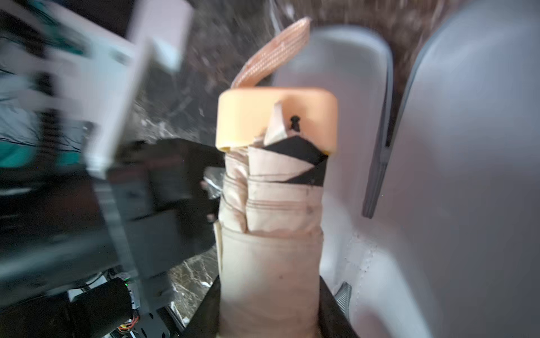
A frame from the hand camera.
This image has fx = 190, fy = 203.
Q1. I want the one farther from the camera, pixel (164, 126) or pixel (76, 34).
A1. pixel (164, 126)

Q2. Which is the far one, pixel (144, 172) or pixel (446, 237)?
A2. pixel (446, 237)

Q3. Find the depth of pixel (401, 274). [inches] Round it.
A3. ~5 in

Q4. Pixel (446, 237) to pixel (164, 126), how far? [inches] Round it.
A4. ~12 in

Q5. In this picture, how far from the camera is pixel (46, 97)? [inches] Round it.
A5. ~3 in

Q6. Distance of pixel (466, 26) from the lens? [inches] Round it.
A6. ~4 in

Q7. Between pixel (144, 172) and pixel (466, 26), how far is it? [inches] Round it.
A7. ~7 in

